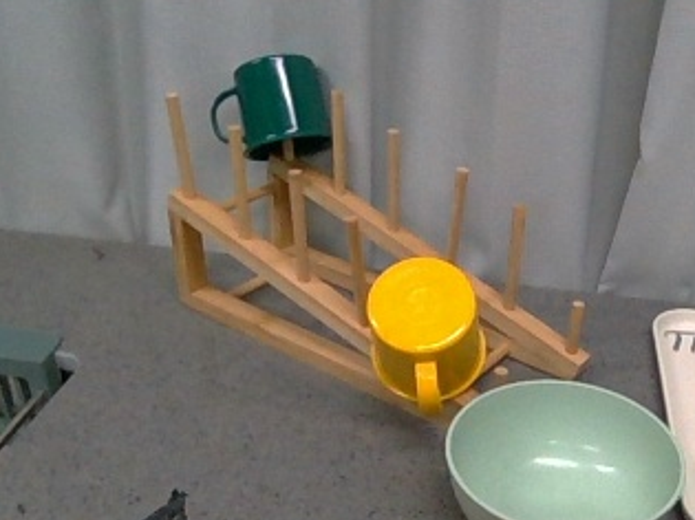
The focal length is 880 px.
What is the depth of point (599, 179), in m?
0.73
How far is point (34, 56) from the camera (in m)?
0.72
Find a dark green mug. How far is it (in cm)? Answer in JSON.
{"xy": [279, 100], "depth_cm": 67.2}
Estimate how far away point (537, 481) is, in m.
0.54
